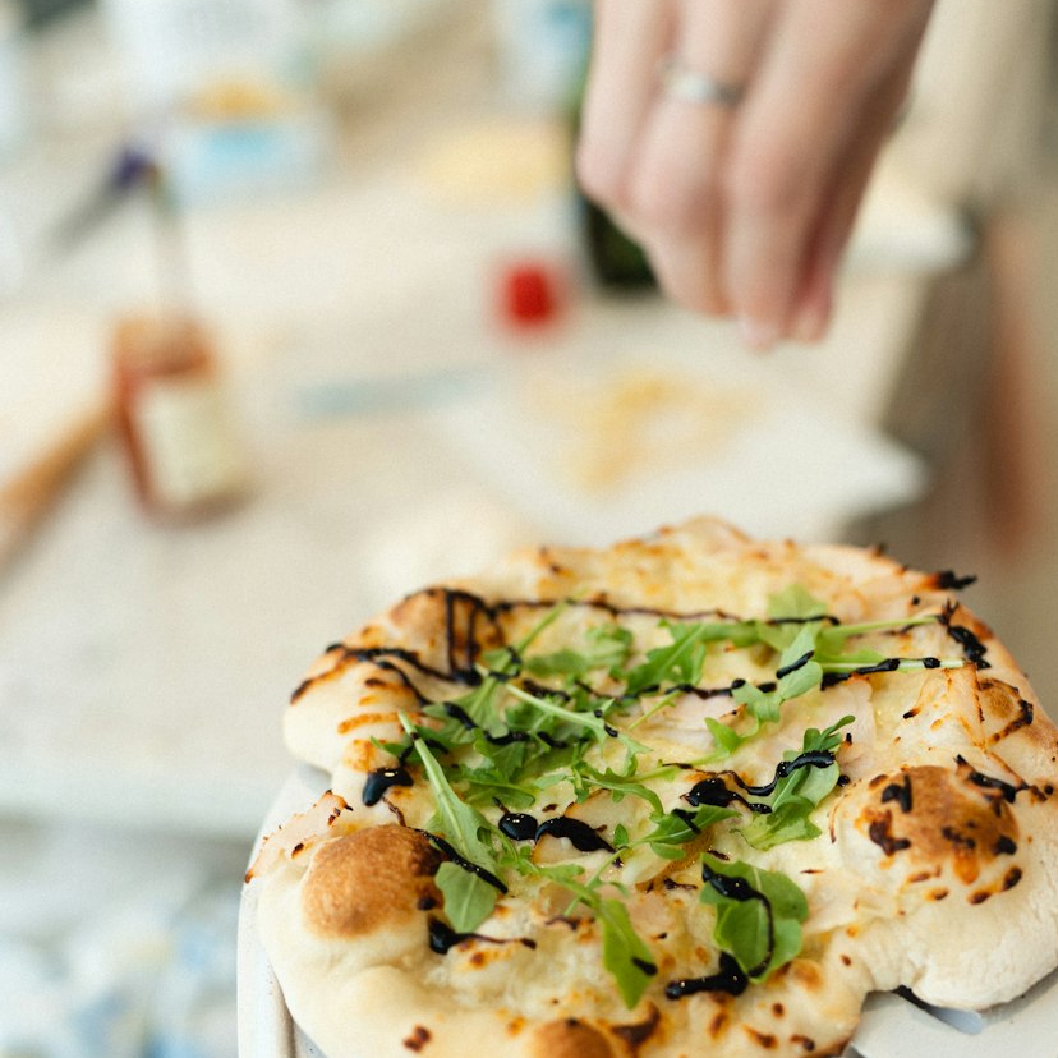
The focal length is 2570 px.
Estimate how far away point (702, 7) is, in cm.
71.8
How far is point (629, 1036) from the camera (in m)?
0.685
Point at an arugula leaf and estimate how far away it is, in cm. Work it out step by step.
Location: (610, 928)
Opposite edges: (560, 863), (645, 987)
Size in the image = sqrt((645 - 560)**2 + (987 - 863)**2) = 150 px
Physical size ~ 4.1 cm
Depth = focal length * physical size / size in the image = 2570 * 4.1 / 150 = 70.2 cm
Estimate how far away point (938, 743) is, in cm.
72.1
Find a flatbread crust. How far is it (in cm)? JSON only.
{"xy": [537, 989], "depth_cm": 70.1}
